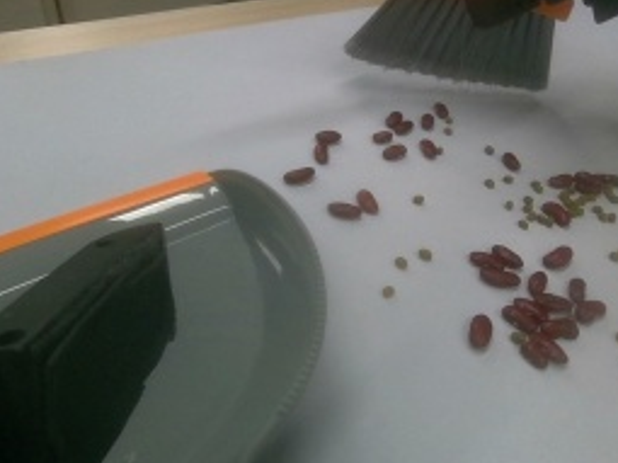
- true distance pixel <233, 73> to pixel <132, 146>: 10.0 cm.
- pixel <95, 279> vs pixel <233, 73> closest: Pixel <95, 279>.
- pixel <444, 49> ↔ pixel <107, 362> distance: 31.1 cm.
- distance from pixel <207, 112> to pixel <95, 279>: 25.0 cm.
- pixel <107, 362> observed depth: 7.4 cm.
